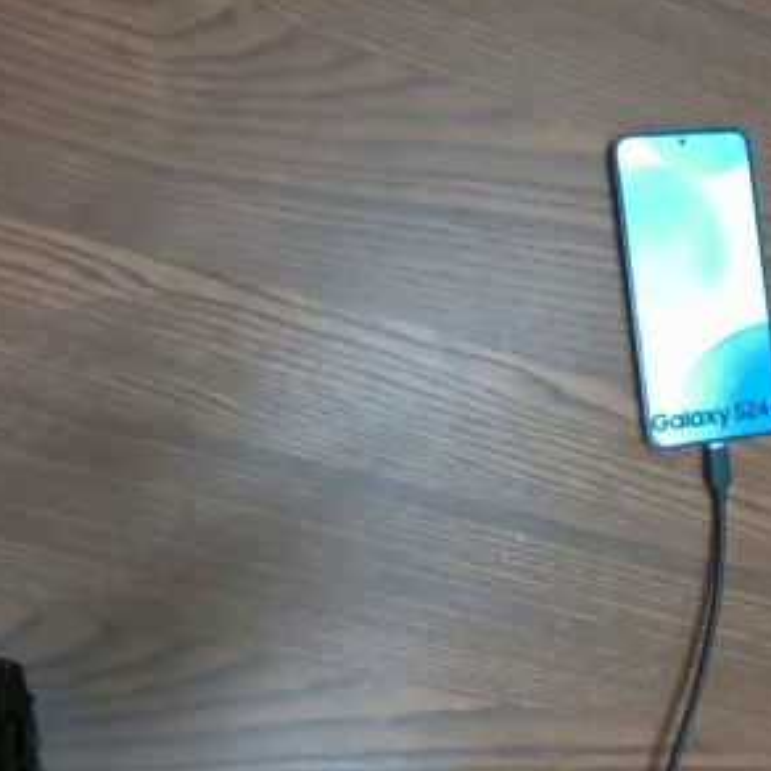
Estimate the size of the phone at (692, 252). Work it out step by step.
True span: about 15.5 cm
Edges: (678, 132), (716, 439)
Span in the image = sqrt((716 - 678)^2 + (439 - 132)^2) = 309 px
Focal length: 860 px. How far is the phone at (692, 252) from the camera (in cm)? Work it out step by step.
Distance = focal length * true span / span in the image = 860 * 15.5 / 309 = 43.1 cm
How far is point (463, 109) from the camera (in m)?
0.414
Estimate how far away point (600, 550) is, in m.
0.424
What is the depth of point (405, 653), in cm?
40.3
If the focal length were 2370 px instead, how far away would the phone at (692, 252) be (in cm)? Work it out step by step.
Distance = focal length * true span / span in the image = 2370 * 15.5 / 309 = 118.9 cm
